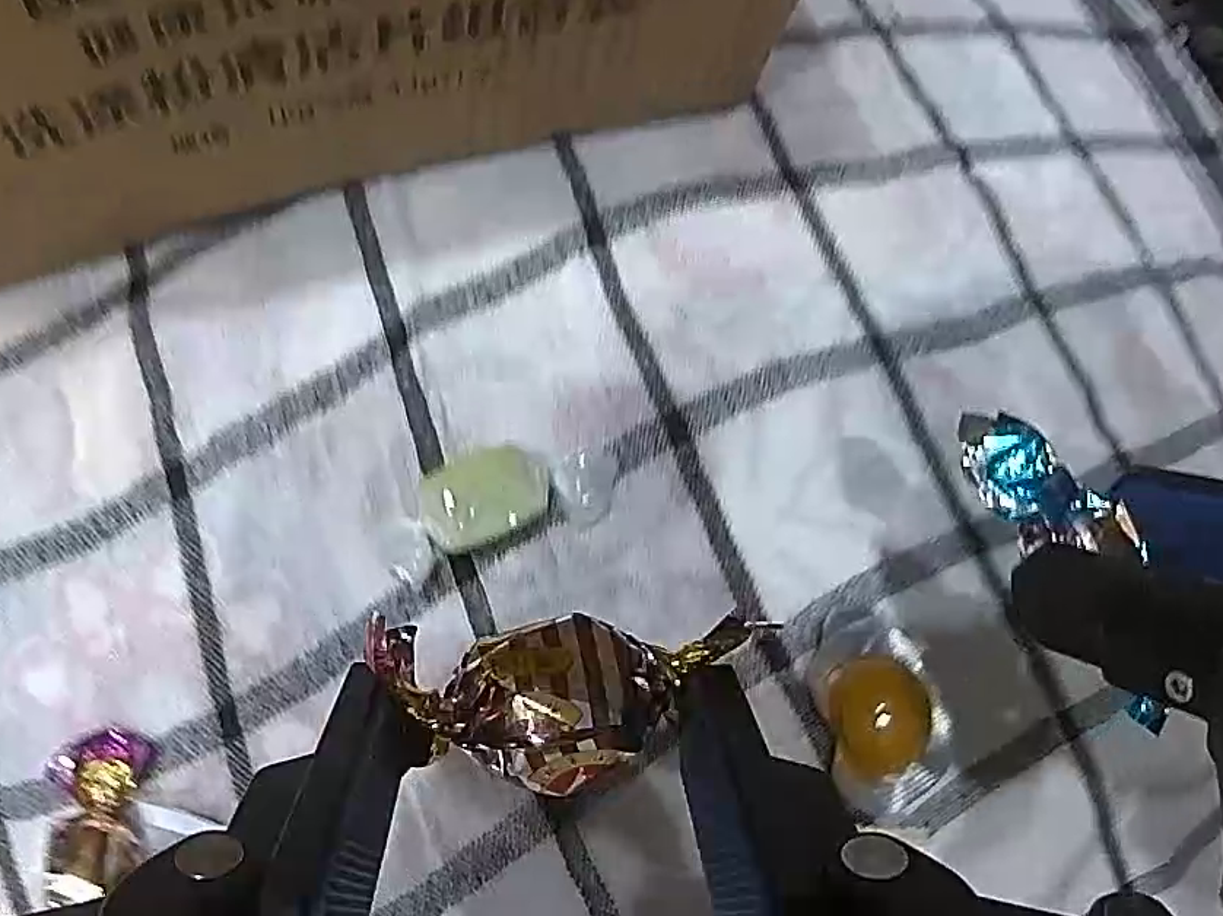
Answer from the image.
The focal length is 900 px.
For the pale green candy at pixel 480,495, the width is 2 centimetres.
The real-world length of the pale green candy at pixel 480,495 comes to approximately 3 centimetres.
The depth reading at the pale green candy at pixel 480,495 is 18 centimetres.
